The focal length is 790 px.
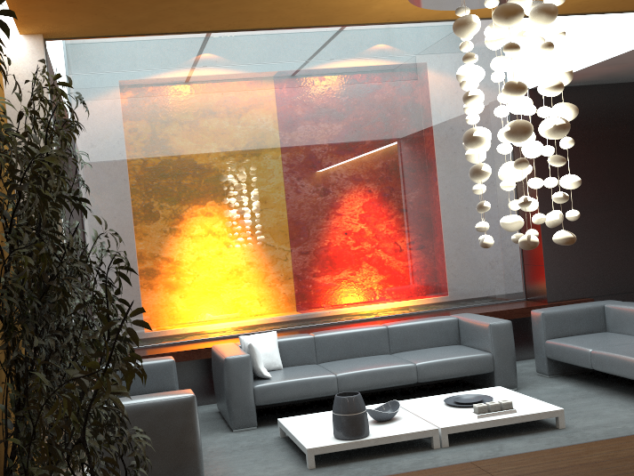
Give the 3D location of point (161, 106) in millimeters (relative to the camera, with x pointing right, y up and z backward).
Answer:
(-1669, 1411, -8400)

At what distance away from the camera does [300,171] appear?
8.78m

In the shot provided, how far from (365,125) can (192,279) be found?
8.56 ft

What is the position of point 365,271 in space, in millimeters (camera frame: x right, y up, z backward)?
(539, -383, -8960)

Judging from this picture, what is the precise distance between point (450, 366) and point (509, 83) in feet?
12.2

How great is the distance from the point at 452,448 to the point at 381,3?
3157 millimetres

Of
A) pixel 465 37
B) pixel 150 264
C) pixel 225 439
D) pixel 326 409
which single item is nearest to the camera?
pixel 465 37

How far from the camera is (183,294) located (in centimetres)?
843

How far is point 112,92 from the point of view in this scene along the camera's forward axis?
827 centimetres

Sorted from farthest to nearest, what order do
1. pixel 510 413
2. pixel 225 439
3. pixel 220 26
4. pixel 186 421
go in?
pixel 225 439 > pixel 510 413 > pixel 186 421 > pixel 220 26

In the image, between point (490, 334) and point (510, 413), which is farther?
point (490, 334)

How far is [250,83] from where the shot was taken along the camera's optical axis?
8.65m

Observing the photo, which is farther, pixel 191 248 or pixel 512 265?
pixel 512 265

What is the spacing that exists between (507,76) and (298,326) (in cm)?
382

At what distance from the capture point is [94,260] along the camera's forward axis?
820 centimetres

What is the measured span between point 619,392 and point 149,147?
517 cm

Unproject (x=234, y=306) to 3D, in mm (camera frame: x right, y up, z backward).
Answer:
(-905, -749, -8568)

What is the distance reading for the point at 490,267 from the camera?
9.36 metres

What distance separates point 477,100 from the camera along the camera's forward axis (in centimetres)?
425

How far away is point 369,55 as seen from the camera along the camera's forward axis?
901 centimetres

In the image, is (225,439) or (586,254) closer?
(225,439)

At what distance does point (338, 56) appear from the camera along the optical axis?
8.92 meters

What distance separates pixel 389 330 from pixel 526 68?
157 inches
